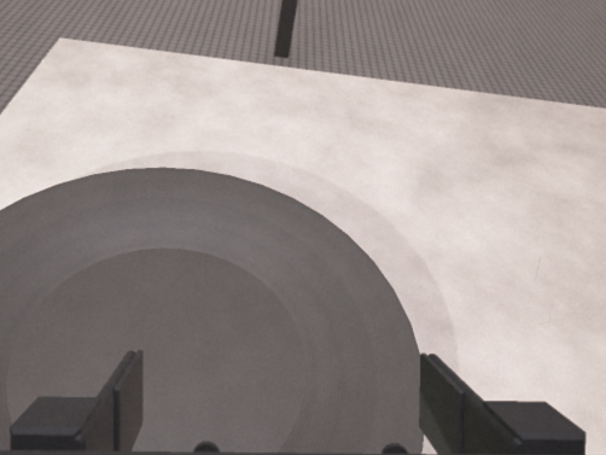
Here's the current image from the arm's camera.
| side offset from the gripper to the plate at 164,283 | 5.9 centimetres left. |
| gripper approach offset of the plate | 17.3 centimetres. |
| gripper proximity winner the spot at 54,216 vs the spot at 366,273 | The spot at 366,273. |
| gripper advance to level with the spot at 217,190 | 21.9 centimetres. |
